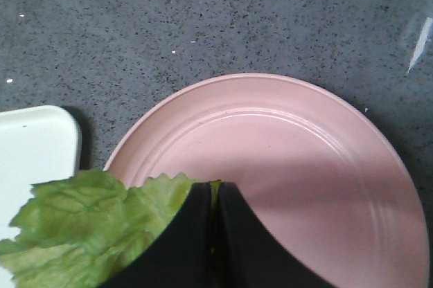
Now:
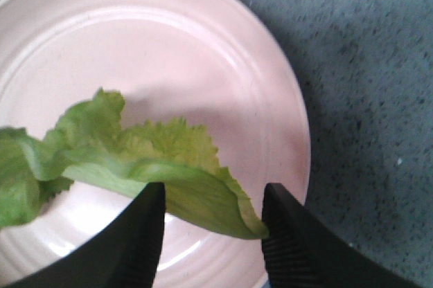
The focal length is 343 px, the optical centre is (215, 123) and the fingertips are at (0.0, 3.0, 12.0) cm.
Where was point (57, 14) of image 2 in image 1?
[203, 110]
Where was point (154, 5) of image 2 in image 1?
[281, 108]
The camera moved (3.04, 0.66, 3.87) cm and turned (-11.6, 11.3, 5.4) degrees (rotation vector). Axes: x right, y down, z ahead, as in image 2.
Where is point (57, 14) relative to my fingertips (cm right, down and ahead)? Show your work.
In image 1: (203, 110)
Lens distortion: small
Corrected for the turn = (203, 110) rotated by (11.6, -11.3, -5.4) degrees = (128, 42)
Parallax in x = 128 − 57 = 71 px
Pixels from centre = 128 − 215 = -87 px
Depth = (focal length × move right − pixels from centre × move ahead) ÷ parallax = (343 × 3.04 − (-87) × 3.87) ÷ 71 = (1042.72 − (-336.69)) ÷ 71 = 1379.41 ÷ 71 = 19.4 cm
Right of the camera ≈ -8.8 cm
Down from the camera ≈ -6.1 cm
Offset = (right, down, depth) − fingertips = (-8.8, -6.1, 19.4) − (0.0, 3.0, 12.0) = (-8.8, -9.1, 7.4) cm
Is that point where the fingertips would close? no
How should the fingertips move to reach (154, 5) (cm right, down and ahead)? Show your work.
In image 1: (281, 108)
Lens distortion: small
Corrected for the turn = (281, 108) rotated by (11.6, -11.3, -5.4) degrees = (208, 35)
Parallax in x = 208 − 154 = 54 px
Pixels from centre = 208 − 215 = -7 px
Depth = (focal length × move right − pixels from centre × move ahead) ÷ parallax = (343 × 3.04 − (-7) × 3.87) ÷ 54 = (1042.72 − (-27.09)) ÷ 54 = 1069.81 ÷ 54 = 19.8 cm
Right of the camera = (x − centre x) × depth ÷ focal length = (154 − 215) × 19.8 ÷ 343 = -3.5 cm
Down from the camera = (y − centre y) × depth ÷ focal length = (5 − 123) × 19.8 ÷ 343 = -6.8 cm
Offset = (right, down, depth) − fingertips = (-3.5, -6.8, 19.8) − (0.0, 3.0, 12.0) = (-3.5, -9.8, 7.8) cm
Is that point where the fingertips would close? no
